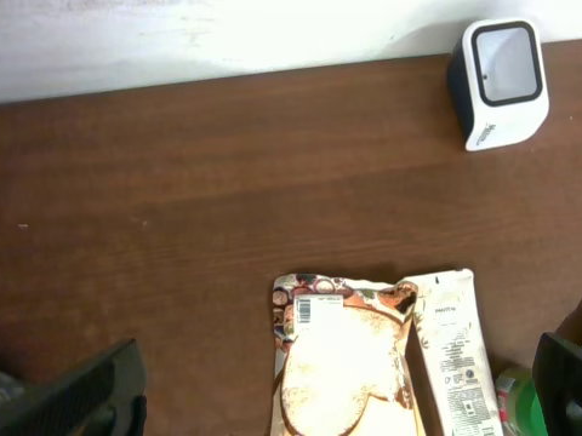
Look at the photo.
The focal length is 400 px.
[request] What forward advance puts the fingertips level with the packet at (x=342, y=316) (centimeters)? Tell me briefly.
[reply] Approx. 24 cm.
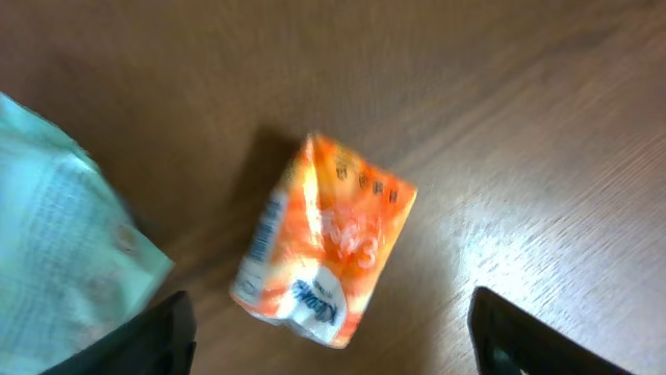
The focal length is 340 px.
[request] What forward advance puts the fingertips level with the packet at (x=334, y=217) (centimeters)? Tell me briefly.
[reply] Approx. 5 cm.
